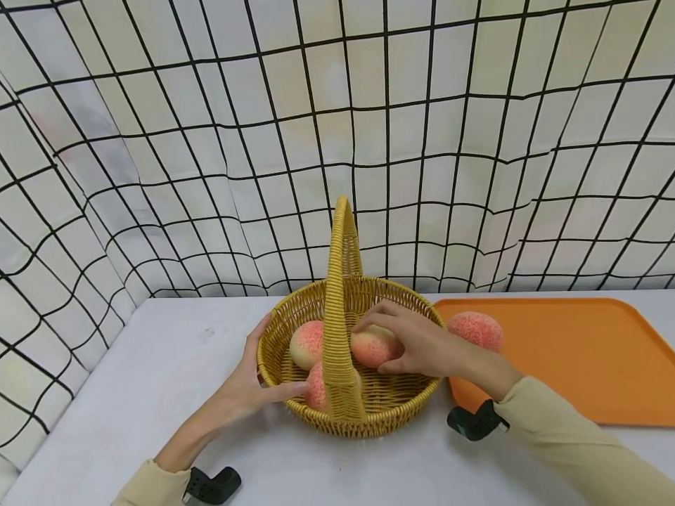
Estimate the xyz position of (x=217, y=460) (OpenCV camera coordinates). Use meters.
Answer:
(-0.145, 0.280, 0.408)

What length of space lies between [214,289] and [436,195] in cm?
47.5

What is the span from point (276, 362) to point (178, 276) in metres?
0.315

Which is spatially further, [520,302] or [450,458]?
[520,302]

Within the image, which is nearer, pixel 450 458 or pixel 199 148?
pixel 450 458

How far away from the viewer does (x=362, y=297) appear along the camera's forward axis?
22.36 inches

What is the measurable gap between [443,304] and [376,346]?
0.576 feet

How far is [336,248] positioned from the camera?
0.296 metres

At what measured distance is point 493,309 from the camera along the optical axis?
0.568 m

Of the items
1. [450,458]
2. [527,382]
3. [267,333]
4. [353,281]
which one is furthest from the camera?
[353,281]

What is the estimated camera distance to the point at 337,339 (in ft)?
0.927

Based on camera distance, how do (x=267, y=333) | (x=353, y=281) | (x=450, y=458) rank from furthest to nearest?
1. (x=353, y=281)
2. (x=267, y=333)
3. (x=450, y=458)

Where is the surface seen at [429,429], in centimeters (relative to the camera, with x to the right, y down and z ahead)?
(11.3, 24.4, 43.3)

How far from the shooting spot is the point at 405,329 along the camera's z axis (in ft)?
1.341

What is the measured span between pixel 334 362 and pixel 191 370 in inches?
13.15

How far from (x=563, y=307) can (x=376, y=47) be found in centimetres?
50.9

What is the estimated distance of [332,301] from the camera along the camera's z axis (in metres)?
0.279

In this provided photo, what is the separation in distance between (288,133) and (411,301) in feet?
1.063

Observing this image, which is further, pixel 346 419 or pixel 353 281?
pixel 353 281

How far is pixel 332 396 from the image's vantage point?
32.3 cm

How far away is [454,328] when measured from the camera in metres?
0.482

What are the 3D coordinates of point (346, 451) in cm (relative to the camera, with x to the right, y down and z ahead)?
(1.0, 26.5, 41.3)

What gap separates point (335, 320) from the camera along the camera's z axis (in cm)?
27.9
